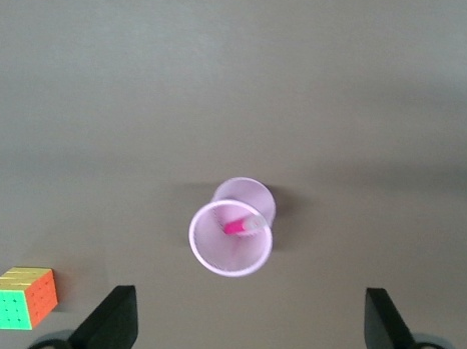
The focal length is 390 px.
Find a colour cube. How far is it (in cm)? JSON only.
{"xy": [18, 297], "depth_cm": 50.4}
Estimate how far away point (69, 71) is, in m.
0.48
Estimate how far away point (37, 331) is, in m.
0.59
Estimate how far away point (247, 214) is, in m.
0.50
